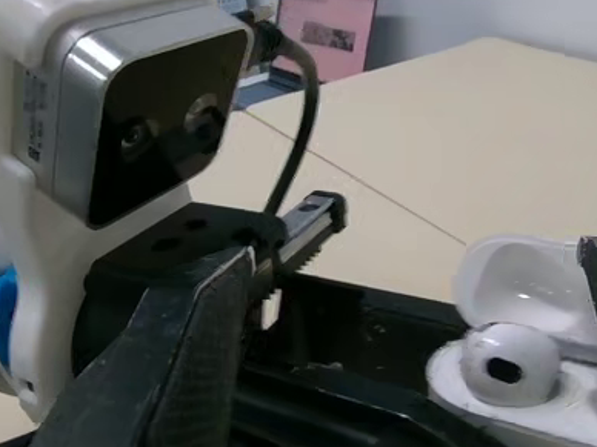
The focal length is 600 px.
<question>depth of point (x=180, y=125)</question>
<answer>124 millimetres.</answer>
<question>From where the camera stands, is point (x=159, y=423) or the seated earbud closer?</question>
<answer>Point (x=159, y=423).</answer>
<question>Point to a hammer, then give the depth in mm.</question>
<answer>No hammer in view, so I can't say.</answer>
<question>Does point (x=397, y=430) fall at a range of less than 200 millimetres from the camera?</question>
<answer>Yes.</answer>
